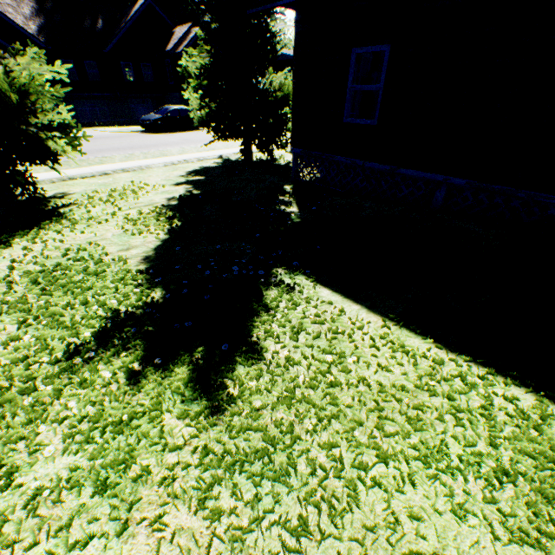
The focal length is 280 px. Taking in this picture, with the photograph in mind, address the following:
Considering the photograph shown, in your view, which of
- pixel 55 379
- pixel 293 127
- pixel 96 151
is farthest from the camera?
pixel 96 151

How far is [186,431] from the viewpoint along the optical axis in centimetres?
260

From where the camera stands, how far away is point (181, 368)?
123 inches

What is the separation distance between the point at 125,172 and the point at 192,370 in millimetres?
10420

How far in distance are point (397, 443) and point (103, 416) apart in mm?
2779

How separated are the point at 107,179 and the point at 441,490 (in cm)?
1198

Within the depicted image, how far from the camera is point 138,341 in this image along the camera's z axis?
3.42 m

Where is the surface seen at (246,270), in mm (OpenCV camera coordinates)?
(-546, -131, 4926)

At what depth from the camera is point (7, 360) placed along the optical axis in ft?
10.7

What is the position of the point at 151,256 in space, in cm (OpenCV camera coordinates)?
(-243, -41, 534)

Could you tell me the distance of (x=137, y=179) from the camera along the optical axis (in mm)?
10016

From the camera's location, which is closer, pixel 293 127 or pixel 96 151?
pixel 293 127

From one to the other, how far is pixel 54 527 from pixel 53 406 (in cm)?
113

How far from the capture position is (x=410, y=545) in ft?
6.37

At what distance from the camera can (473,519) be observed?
2053 mm

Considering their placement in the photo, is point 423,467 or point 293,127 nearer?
point 423,467

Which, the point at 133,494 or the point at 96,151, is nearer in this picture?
the point at 133,494

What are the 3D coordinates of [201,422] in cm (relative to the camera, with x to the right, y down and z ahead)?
(-72, 138, 264)

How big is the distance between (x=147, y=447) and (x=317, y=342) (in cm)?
208

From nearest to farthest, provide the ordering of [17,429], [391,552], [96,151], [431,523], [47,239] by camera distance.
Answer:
[391,552], [431,523], [17,429], [47,239], [96,151]

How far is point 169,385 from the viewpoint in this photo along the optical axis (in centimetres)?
299

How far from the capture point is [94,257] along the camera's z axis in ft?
17.4

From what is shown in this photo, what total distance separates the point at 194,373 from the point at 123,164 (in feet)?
38.1
